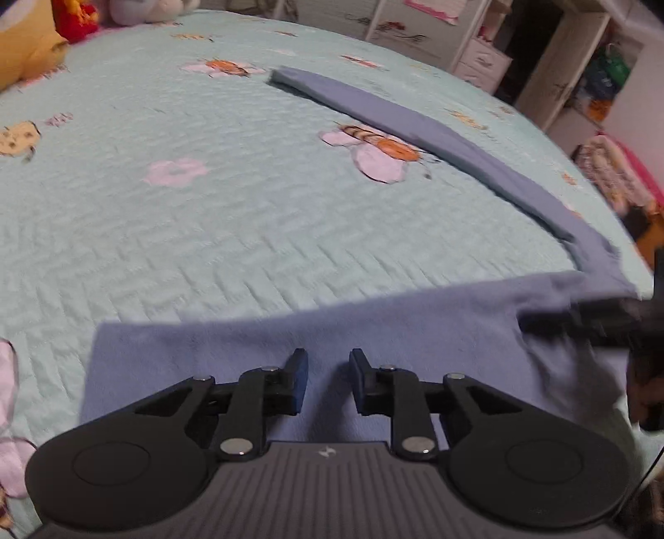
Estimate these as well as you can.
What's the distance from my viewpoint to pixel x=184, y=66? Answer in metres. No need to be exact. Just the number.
0.39

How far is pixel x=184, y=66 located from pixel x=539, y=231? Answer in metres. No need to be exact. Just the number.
0.63

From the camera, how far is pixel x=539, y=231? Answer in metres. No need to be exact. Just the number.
0.37

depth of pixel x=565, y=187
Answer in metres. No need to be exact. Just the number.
0.65

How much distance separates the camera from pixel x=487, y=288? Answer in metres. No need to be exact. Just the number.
0.24

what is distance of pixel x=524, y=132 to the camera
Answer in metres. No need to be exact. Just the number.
0.92

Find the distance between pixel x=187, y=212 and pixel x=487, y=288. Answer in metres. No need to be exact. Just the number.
0.24

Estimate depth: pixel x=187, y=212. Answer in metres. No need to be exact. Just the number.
0.20

